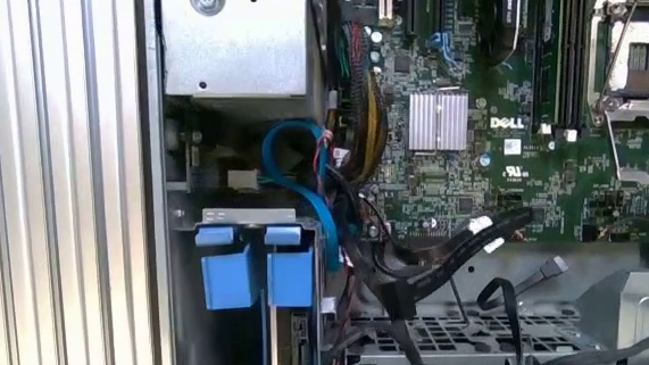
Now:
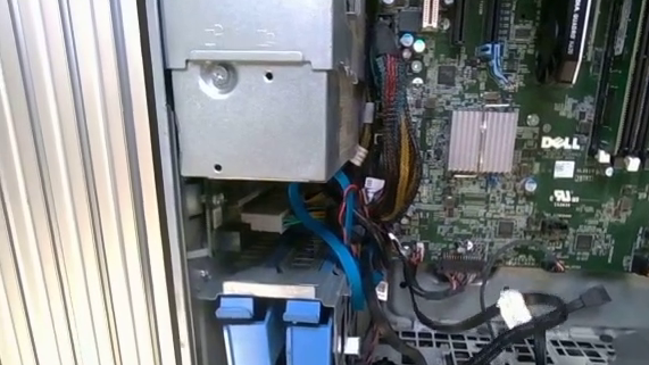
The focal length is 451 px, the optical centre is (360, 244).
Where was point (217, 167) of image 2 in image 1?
[202, 85]
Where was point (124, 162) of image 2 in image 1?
[87, 159]
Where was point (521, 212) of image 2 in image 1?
[478, 188]
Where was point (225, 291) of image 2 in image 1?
[204, 219]
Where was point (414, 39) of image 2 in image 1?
[371, 31]
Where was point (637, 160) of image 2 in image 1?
[574, 132]
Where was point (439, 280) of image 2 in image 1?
[406, 263]
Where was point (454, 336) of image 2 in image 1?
[425, 317]
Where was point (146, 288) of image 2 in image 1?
[103, 292]
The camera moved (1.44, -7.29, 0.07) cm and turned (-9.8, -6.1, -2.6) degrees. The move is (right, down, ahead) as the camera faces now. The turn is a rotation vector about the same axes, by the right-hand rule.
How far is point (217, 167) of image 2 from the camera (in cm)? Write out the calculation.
Same point in image 1: (202, 85)
Lens distortion: small
Corrected for the turn = (202, 85) rotated by (9.8, 6.1, 2.6) degrees = (253, -8)
Disparity in y = -8 - 167 = -175 px
Pixels from centre = -8 - 244 = -252 px
Depth = (focal length * move down - pixels from centre * move ahead) / disparity = (451 * (-7.29) - (-252) * 0.07) / (-175) = (-3287.79 - (-17.64)) / (-175) = -3270.15 / (-175) = 18.7 cm
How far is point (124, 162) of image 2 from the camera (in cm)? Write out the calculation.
Same point in image 1: (87, 159)
Lens distortion: small
Corrected for the turn = (87, 159) rotated by (9.8, 6.1, 2.6) degrees = (143, 72)
Disparity in y = 72 - 162 = -90 px
Pixels from centre = 72 - 244 = -172 px
Depth = (focal length * move down - pixels from centre * move ahead) / disparity = (451 * (-7.29) - (-172) * 0.07) / (-90) = (-3287.79 - (-12.04)) / (-90) = -3275.75 / (-90) = 36.4 cm
